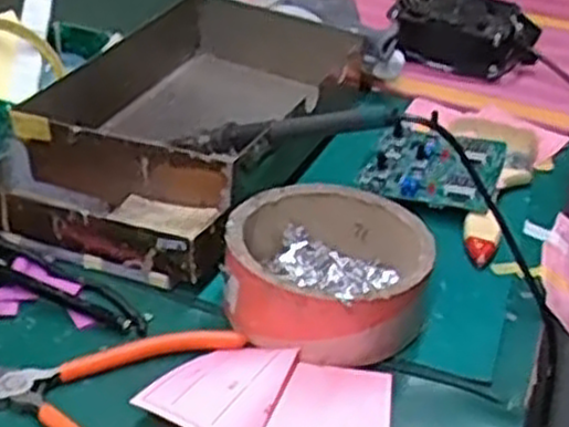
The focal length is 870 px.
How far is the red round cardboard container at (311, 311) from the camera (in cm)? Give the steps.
Edge pixels: (223, 264), (435, 264)
Real size ~ 12.9 cm
Apparent size = 435 - 223 = 212 px
Distance from the camera = focal length * real size / apparent size = 870 * 12.9 / 212 = 52.9 cm
